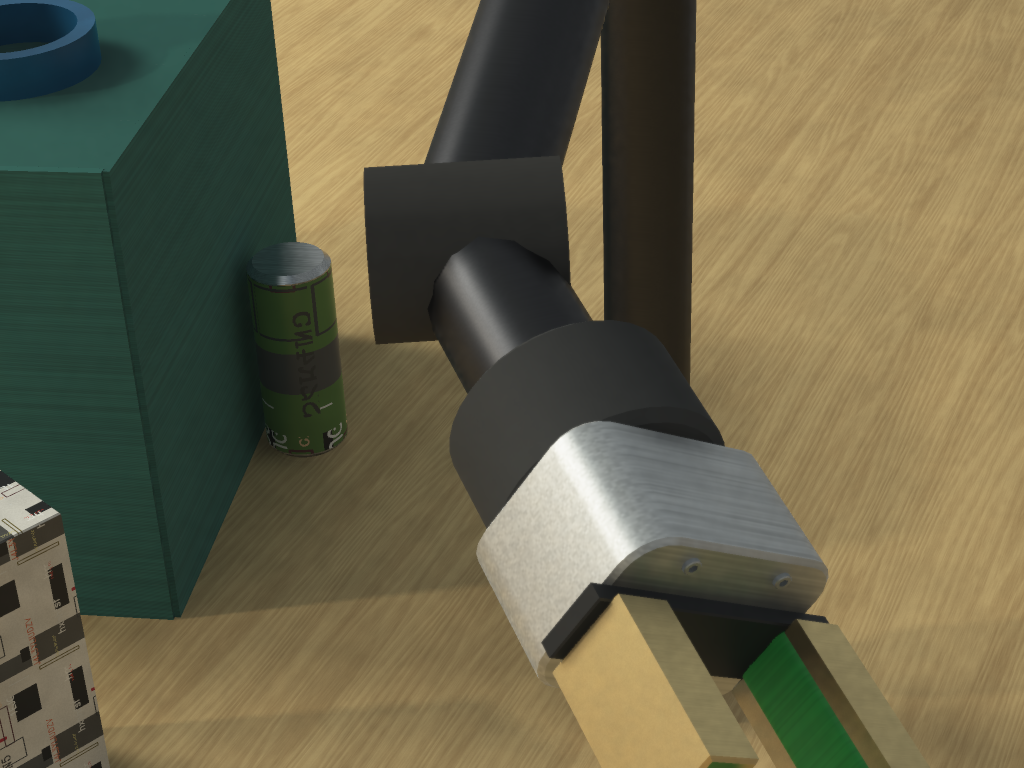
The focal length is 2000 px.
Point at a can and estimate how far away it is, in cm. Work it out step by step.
Position in the image: (297, 348)
Edge pixels: (285, 242), (312, 456)
Size in pixels = sqrt((312 - 285)**2 + (456 - 242)**2) = 216 px
Physical size ~ 14.1 cm
Distance = focal length * physical size / size in pixels = 2000 * 14.1 / 216 = 130.6 cm
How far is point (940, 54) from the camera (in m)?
1.826
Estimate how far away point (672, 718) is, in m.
0.463
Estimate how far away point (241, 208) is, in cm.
125.6
